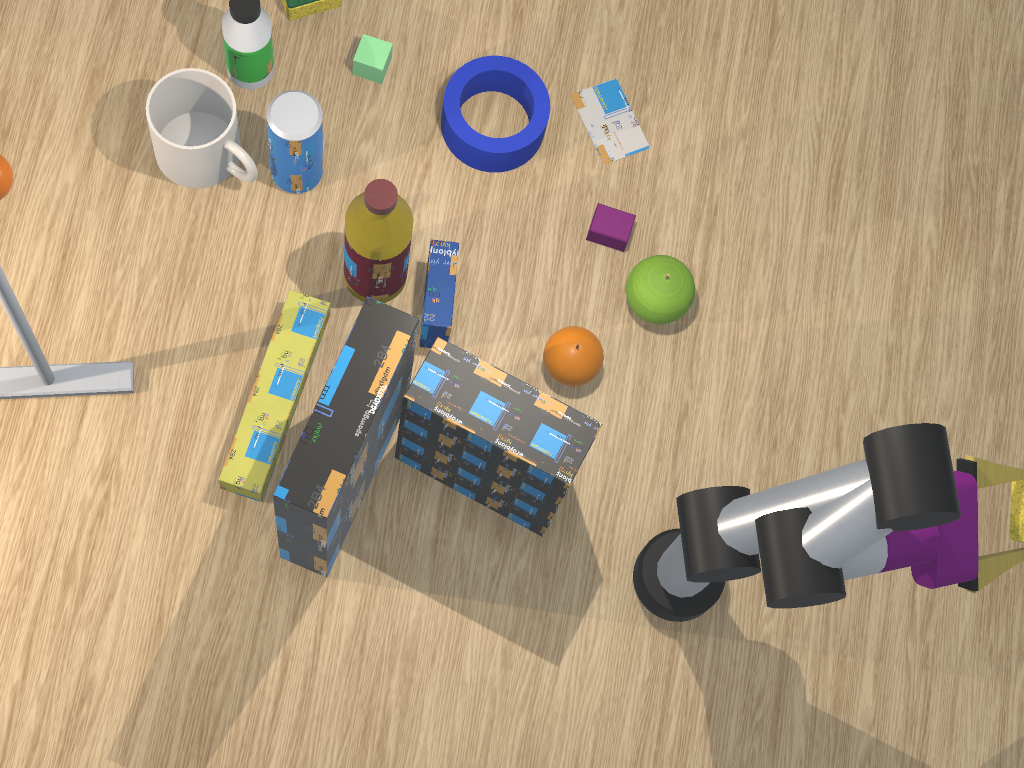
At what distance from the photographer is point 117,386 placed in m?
1.712

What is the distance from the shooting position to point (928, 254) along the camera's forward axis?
1852 millimetres

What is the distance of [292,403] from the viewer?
1.699m

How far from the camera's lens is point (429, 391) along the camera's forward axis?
5.049 ft

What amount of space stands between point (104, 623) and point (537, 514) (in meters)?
0.416

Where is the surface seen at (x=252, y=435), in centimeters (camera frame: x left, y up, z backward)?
(24.6, -4.9, -168.5)

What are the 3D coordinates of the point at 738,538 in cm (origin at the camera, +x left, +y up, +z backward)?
(-19.0, -13.0, -149.0)

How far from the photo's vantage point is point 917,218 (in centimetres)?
186.3

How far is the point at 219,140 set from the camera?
1.710 m

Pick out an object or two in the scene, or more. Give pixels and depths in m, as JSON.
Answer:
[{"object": "block", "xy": [610, 227], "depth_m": 1.794}]

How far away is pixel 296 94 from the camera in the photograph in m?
1.688

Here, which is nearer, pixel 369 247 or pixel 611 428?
pixel 369 247

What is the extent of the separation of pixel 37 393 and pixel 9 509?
114mm

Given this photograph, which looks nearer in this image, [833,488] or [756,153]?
[833,488]

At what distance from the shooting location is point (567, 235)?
5.964 feet

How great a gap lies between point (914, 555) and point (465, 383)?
0.407 metres

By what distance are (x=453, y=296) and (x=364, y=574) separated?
28.0cm

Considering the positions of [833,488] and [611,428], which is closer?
[833,488]
